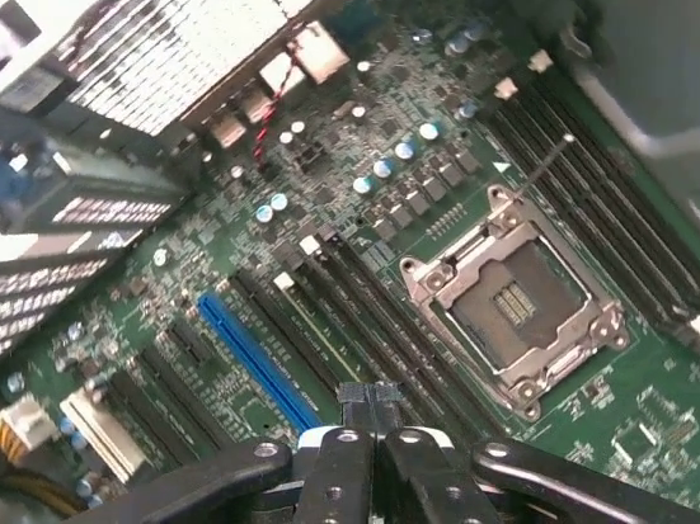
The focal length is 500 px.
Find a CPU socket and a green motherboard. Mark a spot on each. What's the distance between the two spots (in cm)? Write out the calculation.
CPU socket: pixel (508, 296), depth ~ 24.5 cm
Green motherboard: pixel (391, 155), depth ~ 24.8 cm
Difference in the image plane ~ 9.0 cm
Depth difference = 24.8 - 24.5 = 0.3 cm
Distance = sqrt(difference in the image plane**2 + depth difference**2) = sqrt(9.0**2 + 0.3**2) = 9.0 cm
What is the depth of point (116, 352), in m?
0.253
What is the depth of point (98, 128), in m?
0.174
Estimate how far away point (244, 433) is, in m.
0.252
